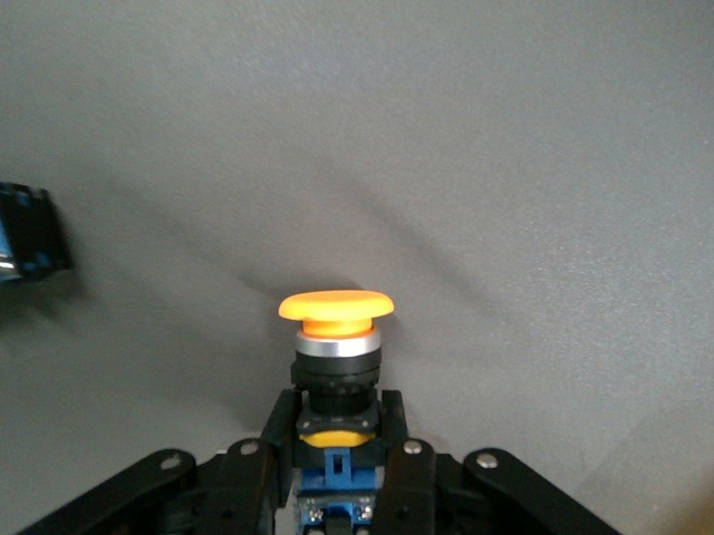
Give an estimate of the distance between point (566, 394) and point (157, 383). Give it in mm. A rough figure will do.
Taking depth into account, point (566, 394) and point (157, 383) are 168 mm apart.
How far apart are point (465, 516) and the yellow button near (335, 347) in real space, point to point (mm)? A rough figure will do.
The distance separating point (465, 516) and the yellow button near (335, 347) is roughly 59 mm.
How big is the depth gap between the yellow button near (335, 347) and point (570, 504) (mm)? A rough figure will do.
Seen from the camera, the yellow button near (335, 347) lies further off than point (570, 504) by about 46 mm.
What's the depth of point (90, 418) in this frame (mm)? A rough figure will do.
The range from the camera to point (90, 418) is 175 mm.
